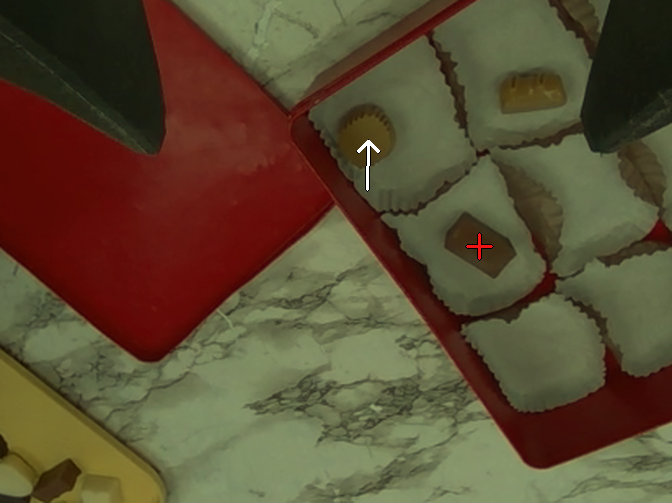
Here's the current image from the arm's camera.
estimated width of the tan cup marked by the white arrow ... 3.1 centimetres
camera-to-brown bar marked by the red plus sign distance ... 39.0 centimetres
